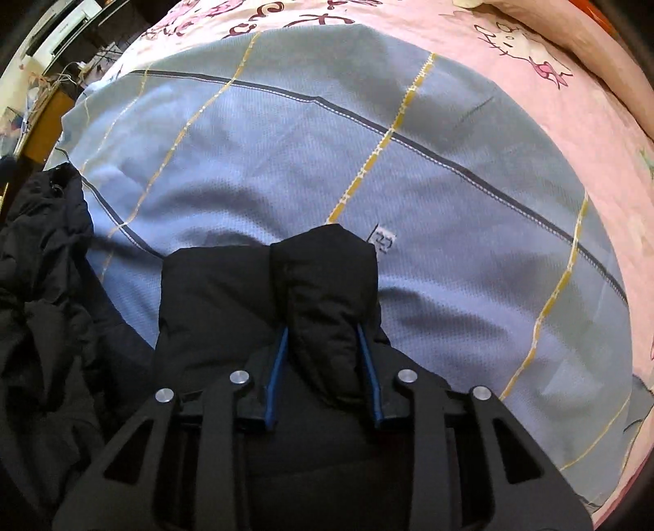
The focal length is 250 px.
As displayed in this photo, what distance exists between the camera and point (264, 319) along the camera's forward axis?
0.446ft

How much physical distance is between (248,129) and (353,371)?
0.616ft

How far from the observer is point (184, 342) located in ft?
0.394

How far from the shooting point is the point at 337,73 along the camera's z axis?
0.541 feet

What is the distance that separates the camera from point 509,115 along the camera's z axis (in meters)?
0.137

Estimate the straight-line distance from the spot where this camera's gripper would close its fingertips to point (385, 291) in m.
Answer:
0.043

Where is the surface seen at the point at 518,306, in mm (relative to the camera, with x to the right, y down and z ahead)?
(123, 25, 123)

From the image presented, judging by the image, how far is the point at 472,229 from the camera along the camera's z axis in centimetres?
13.4

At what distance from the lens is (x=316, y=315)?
4.46 inches

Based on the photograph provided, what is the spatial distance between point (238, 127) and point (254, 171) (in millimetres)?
51

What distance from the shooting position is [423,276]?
0.461ft

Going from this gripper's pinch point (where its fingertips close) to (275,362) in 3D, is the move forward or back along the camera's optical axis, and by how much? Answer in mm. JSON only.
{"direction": "back", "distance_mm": 39}

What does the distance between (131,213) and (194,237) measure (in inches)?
3.71

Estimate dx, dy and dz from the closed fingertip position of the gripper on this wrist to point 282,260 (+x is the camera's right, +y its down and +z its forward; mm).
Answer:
(-23, -40, 5)

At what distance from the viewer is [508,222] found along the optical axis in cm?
12.7

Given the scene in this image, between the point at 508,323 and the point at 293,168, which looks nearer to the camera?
the point at 508,323

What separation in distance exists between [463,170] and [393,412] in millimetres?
149

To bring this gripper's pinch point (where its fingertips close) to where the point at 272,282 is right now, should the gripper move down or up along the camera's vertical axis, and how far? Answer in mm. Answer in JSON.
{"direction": "up", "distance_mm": 28}

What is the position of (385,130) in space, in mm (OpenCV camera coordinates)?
(44, -96, 155)

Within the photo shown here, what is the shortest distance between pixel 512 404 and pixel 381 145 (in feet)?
0.655

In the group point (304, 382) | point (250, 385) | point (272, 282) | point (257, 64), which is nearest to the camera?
point (250, 385)

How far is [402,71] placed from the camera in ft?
0.504

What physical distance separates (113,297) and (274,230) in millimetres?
167

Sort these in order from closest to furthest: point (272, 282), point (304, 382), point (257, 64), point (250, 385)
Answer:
1. point (250, 385)
2. point (304, 382)
3. point (272, 282)
4. point (257, 64)

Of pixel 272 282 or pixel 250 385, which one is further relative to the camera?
pixel 272 282

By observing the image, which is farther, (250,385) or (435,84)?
(435,84)

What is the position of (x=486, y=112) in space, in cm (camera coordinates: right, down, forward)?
(12.8, -12.1, 13.9)
